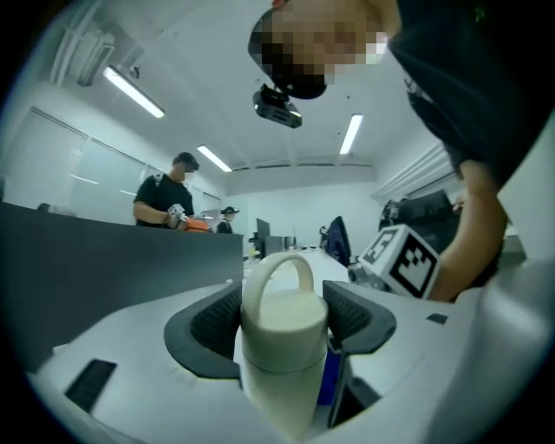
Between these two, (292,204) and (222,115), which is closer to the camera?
(222,115)

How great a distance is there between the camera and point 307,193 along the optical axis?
3.801m

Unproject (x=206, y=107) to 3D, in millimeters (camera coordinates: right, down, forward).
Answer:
(-1356, -2122, 1788)

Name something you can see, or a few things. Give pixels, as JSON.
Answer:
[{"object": "container", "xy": [285, 348]}]

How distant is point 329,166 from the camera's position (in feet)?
12.522

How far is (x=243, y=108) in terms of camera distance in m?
2.034

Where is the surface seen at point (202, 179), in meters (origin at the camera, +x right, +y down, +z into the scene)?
(-2.039, -1.101, 3.084)

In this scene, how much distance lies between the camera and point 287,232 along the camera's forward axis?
3726mm

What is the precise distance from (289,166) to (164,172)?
3.388 meters

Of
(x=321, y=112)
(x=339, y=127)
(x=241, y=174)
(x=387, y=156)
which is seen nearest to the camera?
(x=321, y=112)

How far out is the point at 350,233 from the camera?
11.326 feet

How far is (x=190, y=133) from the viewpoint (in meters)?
2.415

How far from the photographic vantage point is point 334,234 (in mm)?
1250

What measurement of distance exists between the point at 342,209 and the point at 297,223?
1382 millimetres

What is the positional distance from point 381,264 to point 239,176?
465.5 cm

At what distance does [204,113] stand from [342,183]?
393.4cm

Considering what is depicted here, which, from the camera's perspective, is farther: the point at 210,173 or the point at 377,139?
the point at 210,173

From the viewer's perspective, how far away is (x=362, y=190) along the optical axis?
3533 millimetres
